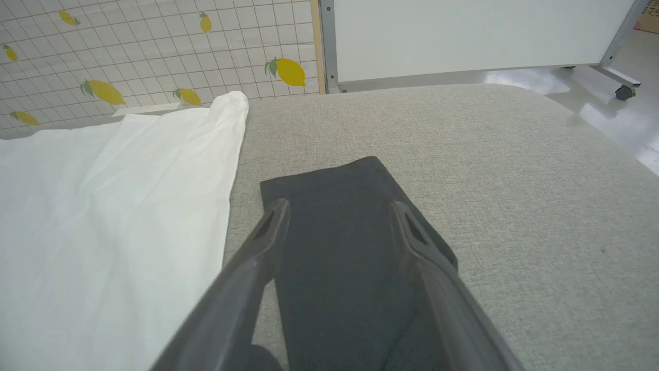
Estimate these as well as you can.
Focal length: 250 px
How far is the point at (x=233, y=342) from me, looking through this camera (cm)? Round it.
6
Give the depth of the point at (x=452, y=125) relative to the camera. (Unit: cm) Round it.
26
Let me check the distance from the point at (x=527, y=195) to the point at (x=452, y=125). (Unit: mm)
101
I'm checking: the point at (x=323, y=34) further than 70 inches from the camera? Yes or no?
No
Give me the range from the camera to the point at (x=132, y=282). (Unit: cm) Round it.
15
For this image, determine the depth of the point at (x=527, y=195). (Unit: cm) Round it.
19
